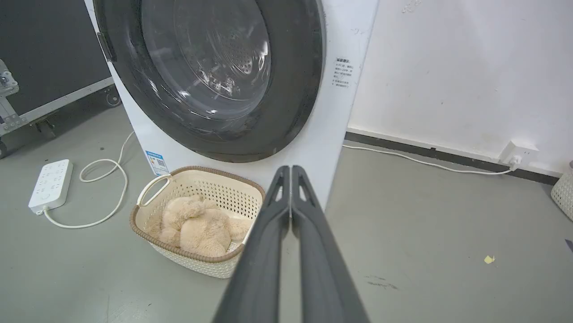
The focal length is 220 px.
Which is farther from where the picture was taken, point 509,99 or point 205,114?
point 509,99

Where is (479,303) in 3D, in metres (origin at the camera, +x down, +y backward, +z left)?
(0.367, -0.523, -0.489)

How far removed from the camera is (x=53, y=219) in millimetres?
660

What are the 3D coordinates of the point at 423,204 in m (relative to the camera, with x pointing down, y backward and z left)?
(0.164, -0.772, -0.492)

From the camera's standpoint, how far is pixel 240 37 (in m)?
0.439

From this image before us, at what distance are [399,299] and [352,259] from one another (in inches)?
5.61

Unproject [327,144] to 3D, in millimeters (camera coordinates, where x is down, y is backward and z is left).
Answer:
(-29, -467, -89)

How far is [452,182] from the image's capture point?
859mm

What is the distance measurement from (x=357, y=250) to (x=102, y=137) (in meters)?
1.193

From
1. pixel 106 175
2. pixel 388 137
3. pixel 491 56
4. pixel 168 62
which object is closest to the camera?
pixel 168 62

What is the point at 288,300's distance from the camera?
0.523 metres

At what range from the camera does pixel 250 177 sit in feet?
2.015

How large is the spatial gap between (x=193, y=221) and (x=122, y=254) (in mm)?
242

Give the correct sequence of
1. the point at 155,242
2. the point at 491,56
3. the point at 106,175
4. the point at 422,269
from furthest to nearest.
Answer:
the point at 106,175, the point at 491,56, the point at 422,269, the point at 155,242

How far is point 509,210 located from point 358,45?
879mm

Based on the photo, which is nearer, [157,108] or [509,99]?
[157,108]

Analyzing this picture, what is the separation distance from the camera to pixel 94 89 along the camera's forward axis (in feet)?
3.559

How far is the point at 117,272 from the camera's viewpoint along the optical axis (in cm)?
54.9

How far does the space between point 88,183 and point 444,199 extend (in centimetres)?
130.4

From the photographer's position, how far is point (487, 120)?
811 millimetres

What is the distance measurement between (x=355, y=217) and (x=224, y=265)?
17.29 inches

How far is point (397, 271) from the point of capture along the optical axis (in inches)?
23.05

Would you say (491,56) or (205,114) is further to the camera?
(491,56)
